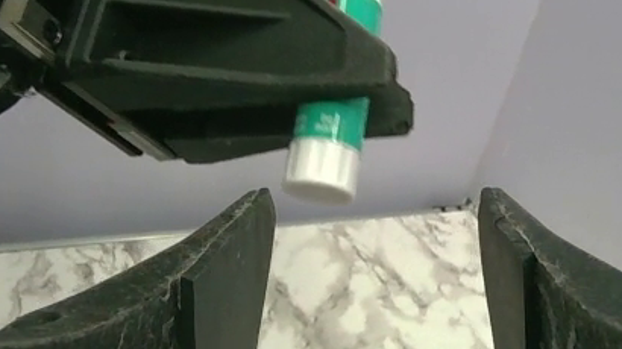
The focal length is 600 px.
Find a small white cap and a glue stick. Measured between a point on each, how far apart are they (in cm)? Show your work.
Small white cap: at (323, 166), depth: about 15.4 cm
Glue stick: at (329, 128), depth: about 15.8 cm
Offset across the image: about 1.0 cm
Depth offset = 15.8 - 15.4 = 0.4 cm
Straight-line distance = sqrt(offset across the image^2 + depth offset^2) = sqrt(1.0^2 + 0.4^2) = 1.1 cm
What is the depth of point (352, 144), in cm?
16.0
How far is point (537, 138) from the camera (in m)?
0.838
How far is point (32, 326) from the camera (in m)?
0.071
